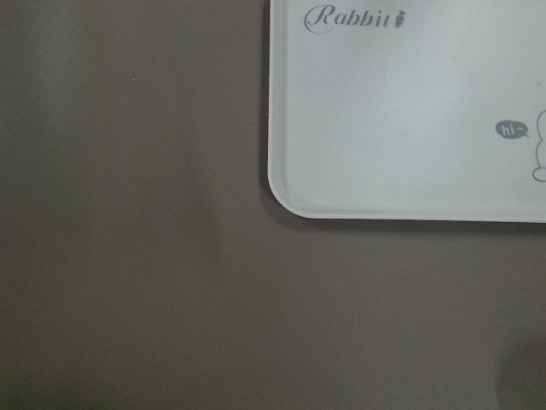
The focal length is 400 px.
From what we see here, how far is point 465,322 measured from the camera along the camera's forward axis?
0.298 m

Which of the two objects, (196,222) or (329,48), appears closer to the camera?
(196,222)

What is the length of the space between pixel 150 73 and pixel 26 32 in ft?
0.340

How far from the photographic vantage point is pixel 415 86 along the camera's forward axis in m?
0.328

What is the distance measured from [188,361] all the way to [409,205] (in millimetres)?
201

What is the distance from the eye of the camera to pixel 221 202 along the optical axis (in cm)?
30.1

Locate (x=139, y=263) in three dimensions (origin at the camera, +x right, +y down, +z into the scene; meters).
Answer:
(-0.098, 0.041, 0.289)

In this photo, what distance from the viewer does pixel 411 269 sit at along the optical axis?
0.303m

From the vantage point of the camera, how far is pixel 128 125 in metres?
0.306

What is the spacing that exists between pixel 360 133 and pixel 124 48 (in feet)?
0.657

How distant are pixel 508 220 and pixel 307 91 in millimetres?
186

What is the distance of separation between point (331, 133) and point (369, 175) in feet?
0.147

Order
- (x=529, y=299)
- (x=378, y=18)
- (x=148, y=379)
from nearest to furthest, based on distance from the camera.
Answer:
(x=148, y=379) < (x=529, y=299) < (x=378, y=18)

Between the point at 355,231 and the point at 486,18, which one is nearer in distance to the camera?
the point at 355,231

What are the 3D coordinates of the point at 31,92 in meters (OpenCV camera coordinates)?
(-0.186, -0.088, 0.305)

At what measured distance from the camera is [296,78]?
32.2cm

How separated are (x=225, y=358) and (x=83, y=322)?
0.104 metres

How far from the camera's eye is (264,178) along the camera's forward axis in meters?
0.306

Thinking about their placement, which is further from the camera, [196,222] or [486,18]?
[486,18]

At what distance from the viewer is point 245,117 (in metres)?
0.314

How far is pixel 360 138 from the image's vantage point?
31.7 centimetres

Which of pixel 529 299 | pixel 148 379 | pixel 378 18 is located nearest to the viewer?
pixel 148 379

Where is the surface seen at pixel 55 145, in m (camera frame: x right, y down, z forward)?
(-0.165, -0.047, 0.300)
